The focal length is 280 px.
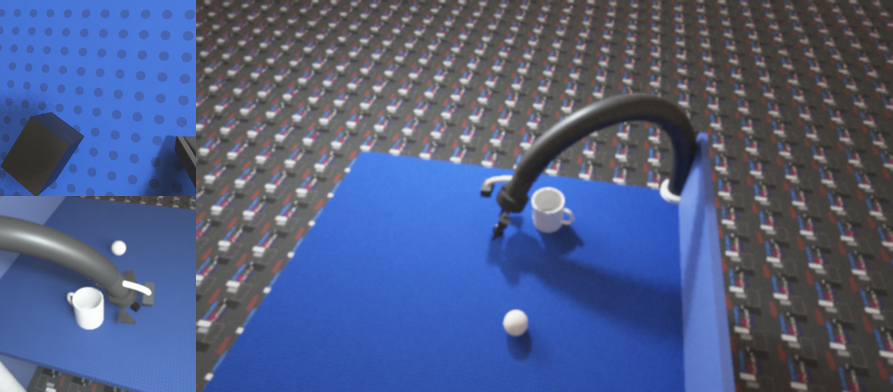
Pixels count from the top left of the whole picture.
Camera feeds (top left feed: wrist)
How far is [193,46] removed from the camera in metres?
0.116

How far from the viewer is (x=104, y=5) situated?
0.123 m

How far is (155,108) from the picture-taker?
0.120 meters

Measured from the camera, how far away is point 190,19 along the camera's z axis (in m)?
0.116

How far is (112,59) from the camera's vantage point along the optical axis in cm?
12.3

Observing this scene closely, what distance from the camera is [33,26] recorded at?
0.429 ft

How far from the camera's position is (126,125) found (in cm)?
12.3

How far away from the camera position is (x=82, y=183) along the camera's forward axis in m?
0.128

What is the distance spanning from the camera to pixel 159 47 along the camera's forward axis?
119 millimetres
